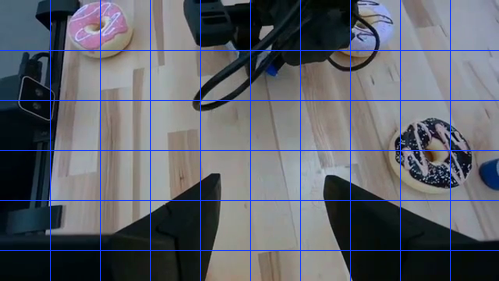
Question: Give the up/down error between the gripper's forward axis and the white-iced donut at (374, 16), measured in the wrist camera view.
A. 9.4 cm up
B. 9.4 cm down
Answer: A

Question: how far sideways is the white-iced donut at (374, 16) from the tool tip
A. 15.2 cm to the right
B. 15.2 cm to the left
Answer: A

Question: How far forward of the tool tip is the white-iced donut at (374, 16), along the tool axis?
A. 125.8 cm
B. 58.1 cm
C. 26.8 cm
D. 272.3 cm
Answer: C

